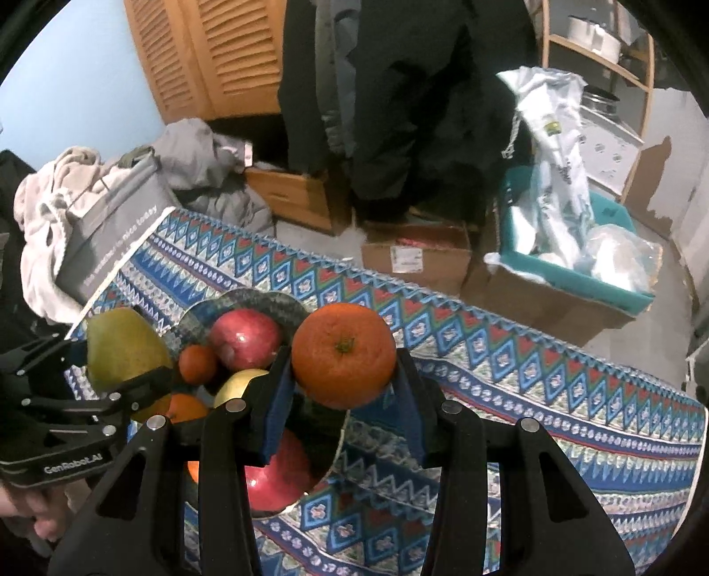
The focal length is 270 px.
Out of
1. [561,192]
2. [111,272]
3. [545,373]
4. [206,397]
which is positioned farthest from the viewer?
[111,272]

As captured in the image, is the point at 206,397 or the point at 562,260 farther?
the point at 562,260

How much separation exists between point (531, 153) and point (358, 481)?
668 mm

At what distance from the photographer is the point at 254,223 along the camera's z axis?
867 millimetres

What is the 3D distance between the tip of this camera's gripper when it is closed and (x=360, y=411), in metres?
0.14

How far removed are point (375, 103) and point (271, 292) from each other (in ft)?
1.07

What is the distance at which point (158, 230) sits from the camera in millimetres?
443

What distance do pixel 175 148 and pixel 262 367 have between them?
0.69 metres

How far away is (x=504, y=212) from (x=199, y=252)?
1.713 feet

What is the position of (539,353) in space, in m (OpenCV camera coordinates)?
(0.208, 0.071, 0.227)

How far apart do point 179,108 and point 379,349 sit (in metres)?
1.09

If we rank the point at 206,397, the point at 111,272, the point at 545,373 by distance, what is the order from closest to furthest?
the point at 545,373 < the point at 206,397 < the point at 111,272

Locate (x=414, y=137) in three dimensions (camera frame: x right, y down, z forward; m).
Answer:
(0.131, -0.272, 0.434)

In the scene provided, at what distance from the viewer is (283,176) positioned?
77.3 centimetres

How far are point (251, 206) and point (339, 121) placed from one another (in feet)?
1.68

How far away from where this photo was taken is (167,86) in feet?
2.06

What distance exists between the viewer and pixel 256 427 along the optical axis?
0.07 m

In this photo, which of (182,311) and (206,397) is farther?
(182,311)

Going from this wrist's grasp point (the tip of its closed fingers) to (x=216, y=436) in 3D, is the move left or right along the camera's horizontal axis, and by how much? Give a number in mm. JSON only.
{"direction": "left", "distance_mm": 35}

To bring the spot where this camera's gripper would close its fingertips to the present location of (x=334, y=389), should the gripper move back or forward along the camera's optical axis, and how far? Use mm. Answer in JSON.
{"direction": "back", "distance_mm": 34}

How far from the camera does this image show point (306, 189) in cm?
76.5

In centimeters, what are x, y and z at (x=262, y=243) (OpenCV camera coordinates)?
(-11.4, -6.2, 37.2)

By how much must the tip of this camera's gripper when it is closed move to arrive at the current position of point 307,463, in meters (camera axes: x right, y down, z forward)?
(-0.026, 0.088, 0.034)

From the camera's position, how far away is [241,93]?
57.4 centimetres

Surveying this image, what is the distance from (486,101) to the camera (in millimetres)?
327

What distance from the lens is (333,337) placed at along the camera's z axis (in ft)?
0.33

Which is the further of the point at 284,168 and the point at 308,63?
the point at 284,168
